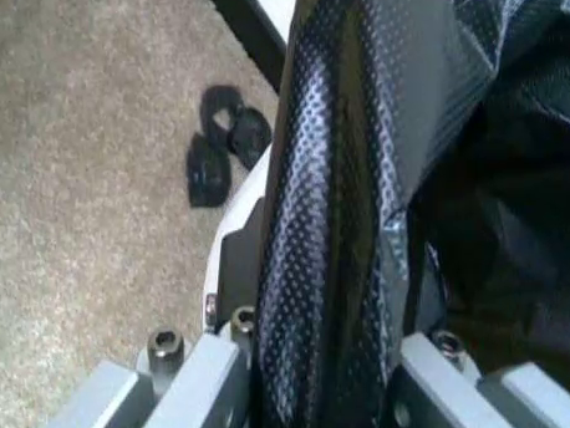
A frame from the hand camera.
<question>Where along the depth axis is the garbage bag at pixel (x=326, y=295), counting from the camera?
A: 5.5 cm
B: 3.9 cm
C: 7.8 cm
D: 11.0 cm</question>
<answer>C</answer>
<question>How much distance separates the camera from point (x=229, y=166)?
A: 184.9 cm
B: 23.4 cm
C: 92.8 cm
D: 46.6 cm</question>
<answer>D</answer>
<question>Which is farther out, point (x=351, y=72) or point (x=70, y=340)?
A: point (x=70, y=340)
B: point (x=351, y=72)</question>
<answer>A</answer>
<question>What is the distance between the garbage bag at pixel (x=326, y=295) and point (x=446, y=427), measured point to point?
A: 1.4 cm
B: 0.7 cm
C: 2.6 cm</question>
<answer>C</answer>
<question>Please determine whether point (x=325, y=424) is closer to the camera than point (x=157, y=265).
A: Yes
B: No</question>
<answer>A</answer>
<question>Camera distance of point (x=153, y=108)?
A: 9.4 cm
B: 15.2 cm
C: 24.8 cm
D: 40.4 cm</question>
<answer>D</answer>
